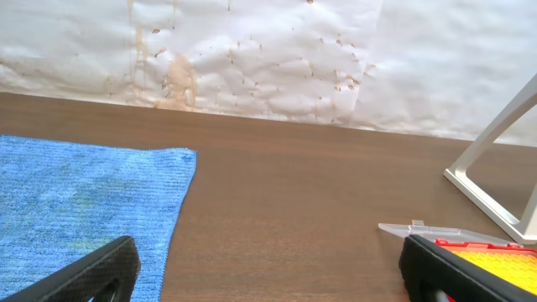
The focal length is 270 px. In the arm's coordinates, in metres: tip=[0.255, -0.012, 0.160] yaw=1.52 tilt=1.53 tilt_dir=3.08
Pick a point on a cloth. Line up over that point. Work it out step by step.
Cloth: at (88, 194)
Spot straight below the gripper: below the image
Offset right in the image ≈ -0.208 m
Offset up in the image ≈ 0.189 m
Image right, in the arm's axes = (cos(yaw), sin(yaw)) = (cos(1.52), sin(1.52)) = (0.051, 0.999)
Image up, in the arm's axes = (-sin(yaw), cos(yaw)) = (-0.999, 0.051)
Move = offset right · image right + offset up · image up = -0.208 · (0.051, 0.999) + 0.189 · (-0.999, 0.051) = (-0.199, -0.198) m
Goal = tip + move = (0.255, -0.012) + (-0.199, -0.198) = (0.056, -0.210) m
Distance to move = √((-0.199)² + (-0.198)²) = 0.281 m
Already lined up (within 0.02 m)? 0.281 ≥ 0.02, so no
